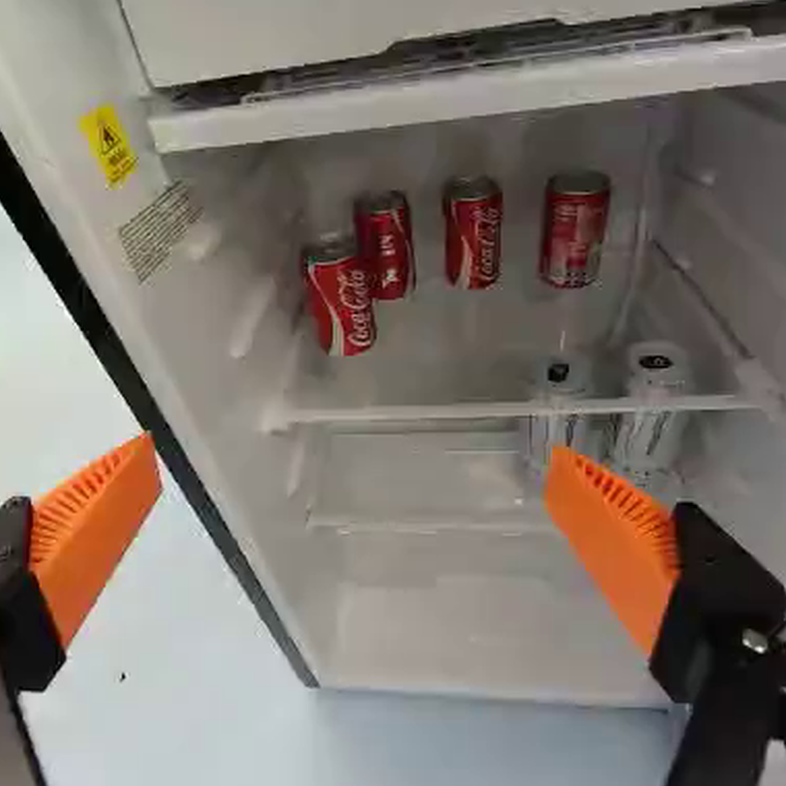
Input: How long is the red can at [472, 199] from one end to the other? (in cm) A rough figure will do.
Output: 11 centimeters.
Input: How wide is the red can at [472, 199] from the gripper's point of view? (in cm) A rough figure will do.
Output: 5 centimeters.
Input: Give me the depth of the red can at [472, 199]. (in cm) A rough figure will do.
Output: 46 centimeters.
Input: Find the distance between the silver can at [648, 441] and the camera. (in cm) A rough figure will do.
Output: 44 centimeters.
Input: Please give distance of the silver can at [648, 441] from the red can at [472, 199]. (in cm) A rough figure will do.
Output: 27 centimeters.
